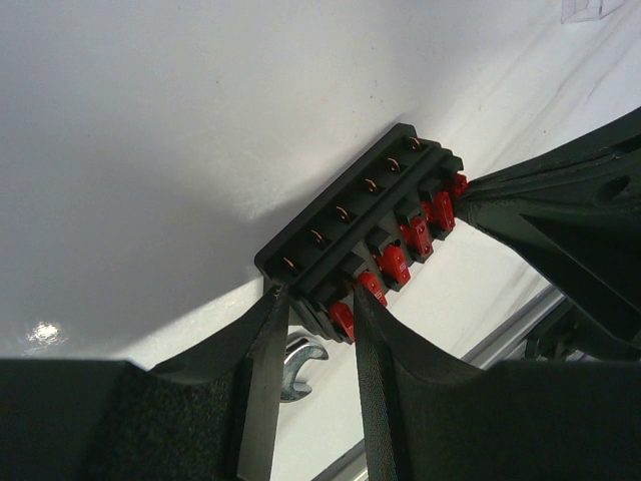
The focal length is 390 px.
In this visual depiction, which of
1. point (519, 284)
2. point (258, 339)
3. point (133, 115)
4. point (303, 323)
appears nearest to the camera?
point (258, 339)

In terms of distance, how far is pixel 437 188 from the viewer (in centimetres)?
15.7

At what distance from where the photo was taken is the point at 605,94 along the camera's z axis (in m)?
0.312

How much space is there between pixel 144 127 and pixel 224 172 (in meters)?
0.029

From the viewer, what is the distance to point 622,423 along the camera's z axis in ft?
0.100

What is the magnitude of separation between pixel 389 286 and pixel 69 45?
0.131 metres

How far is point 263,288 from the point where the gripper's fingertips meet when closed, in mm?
21

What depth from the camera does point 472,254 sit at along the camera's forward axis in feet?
0.856

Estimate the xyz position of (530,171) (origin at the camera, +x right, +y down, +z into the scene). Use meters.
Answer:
(0.069, -0.023, 0.129)

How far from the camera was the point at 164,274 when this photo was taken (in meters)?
0.133

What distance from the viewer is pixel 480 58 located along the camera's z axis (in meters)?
0.199

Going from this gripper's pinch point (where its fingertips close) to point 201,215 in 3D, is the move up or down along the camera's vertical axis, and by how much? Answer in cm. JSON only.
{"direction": "up", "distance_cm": 2.7}

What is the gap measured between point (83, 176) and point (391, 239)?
0.102 meters

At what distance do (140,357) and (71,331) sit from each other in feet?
0.084

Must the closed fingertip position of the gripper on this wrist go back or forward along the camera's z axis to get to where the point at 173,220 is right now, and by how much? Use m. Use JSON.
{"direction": "back", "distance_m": 0.021}

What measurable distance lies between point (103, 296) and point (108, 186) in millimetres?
35

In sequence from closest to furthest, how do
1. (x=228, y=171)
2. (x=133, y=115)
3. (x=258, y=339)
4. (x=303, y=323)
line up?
(x=258, y=339)
(x=133, y=115)
(x=228, y=171)
(x=303, y=323)

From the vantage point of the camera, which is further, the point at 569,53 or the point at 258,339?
the point at 569,53

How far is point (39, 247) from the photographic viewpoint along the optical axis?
10.8cm

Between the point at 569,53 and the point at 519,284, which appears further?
the point at 519,284

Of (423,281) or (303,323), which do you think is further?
(423,281)

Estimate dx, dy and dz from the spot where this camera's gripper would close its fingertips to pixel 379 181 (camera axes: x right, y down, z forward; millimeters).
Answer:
(30, -42, 9)

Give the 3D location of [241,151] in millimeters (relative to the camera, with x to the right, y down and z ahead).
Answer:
(-27, -31, 136)

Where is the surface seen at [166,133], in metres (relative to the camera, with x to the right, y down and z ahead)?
(-0.047, -0.033, 0.119)

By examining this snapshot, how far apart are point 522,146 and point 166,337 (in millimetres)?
241

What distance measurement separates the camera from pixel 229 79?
0.410 feet

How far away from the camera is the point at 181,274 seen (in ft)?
0.450
